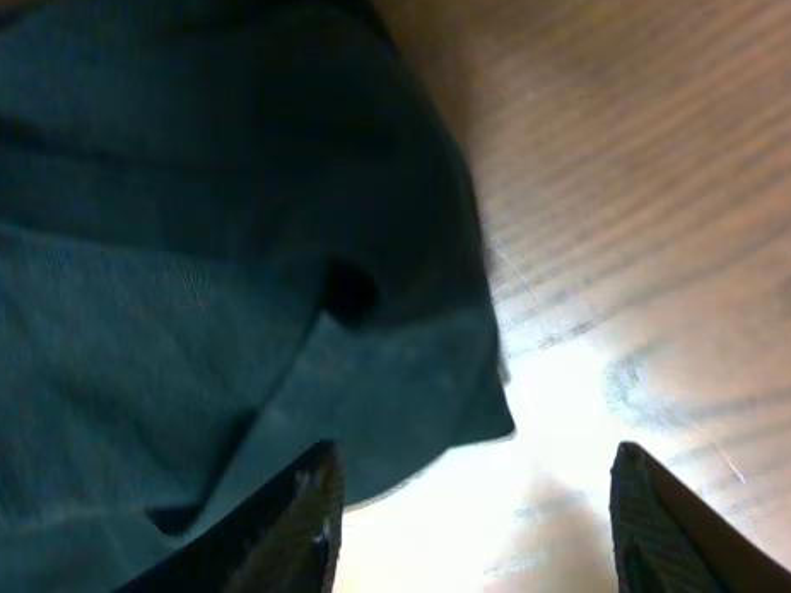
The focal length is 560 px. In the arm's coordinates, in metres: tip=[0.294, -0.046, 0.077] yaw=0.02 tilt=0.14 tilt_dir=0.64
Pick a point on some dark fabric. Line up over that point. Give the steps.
Dark fabric: at (216, 301)
Where the gripper would land: (450, 310)
Gap right in the image ≈ -0.068 m
Gap up in the image ≈ 0.003 m
Image right, in the arm's axes = (cos(yaw), sin(yaw)) = (cos(0.02), sin(0.02)) = (1.000, 0.020)
Image up, in the arm's axes = (-sin(yaw), cos(yaw)) = (-0.020, 1.000)
Move = gap right · image right + gap up · image up = -0.068 · (1.000, 0.020) + 0.003 · (-0.020, 1.000) = (-0.068, 0.002) m
New position = tip + move = (0.294, -0.046) + (-0.068, 0.002) = (0.226, -0.044) m
Distance to move = √((-0.068)² + 0.002²) = 0.068 m
Lined up to begin with (within 0.02 m)? 0.068 ≥ 0.02, so no
